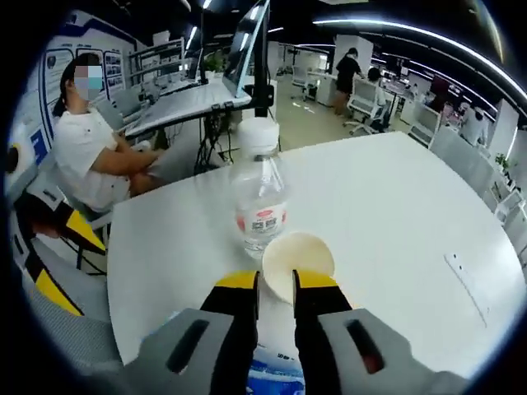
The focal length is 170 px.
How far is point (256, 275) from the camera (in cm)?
9.3
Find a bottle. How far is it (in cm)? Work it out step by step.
Location: (258, 187)
Endpoints: (232, 191), (286, 184)
Size in pixels = √((286 − 232)² + (191 − 184)²) = 54 px
Physical size ≈ 4.8 cm
Depth = focal length × physical size / size in pixels = 170 × 4.8 / 54 = 15.1 cm
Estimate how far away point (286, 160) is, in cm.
40.4
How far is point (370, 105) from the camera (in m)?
1.970
